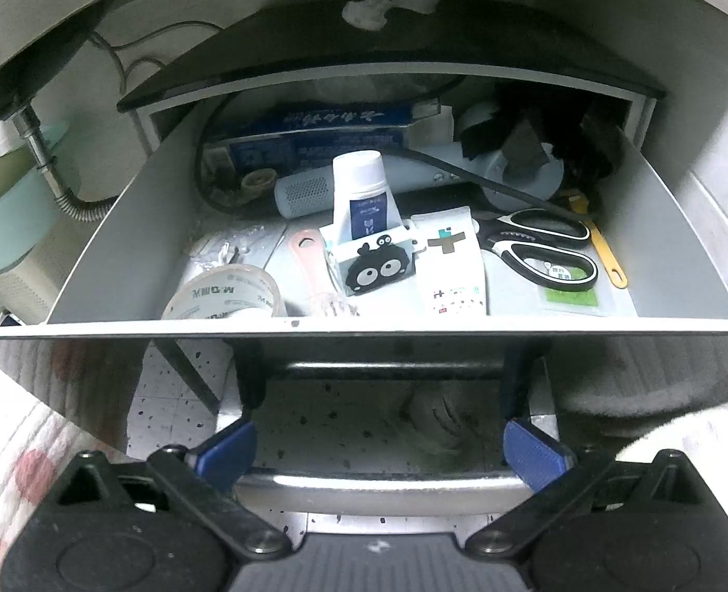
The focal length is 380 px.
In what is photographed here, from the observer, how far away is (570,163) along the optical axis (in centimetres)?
29.0

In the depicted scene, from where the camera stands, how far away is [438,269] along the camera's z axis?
28.1 cm

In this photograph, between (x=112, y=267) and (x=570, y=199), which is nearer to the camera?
(x=112, y=267)

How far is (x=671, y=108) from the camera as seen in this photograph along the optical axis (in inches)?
9.07

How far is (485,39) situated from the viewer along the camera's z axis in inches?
10.74

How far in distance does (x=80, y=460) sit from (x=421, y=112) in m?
0.349

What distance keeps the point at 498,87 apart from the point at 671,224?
20.4 centimetres

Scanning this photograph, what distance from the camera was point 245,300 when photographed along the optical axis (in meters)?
0.268

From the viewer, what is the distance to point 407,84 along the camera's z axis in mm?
324

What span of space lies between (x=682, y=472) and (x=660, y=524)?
0.099 ft

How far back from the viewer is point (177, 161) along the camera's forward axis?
0.325 meters

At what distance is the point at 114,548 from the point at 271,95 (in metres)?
0.406

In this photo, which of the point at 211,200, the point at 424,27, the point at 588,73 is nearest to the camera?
the point at 588,73

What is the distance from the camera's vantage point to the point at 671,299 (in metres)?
0.210

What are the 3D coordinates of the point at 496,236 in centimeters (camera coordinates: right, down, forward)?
(10.6, -5.0, 30.1)

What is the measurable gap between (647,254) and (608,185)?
8.6cm

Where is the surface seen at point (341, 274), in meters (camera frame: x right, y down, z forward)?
(-0.016, -0.015, 0.269)

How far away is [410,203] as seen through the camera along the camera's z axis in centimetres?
33.6

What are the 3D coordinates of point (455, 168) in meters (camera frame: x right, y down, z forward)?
(0.073, -0.105, 0.299)

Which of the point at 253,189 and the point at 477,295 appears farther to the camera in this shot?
the point at 253,189

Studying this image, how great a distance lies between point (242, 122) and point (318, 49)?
135 mm

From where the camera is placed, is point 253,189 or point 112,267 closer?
point 112,267

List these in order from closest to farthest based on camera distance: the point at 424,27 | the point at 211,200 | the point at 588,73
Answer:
the point at 588,73
the point at 424,27
the point at 211,200
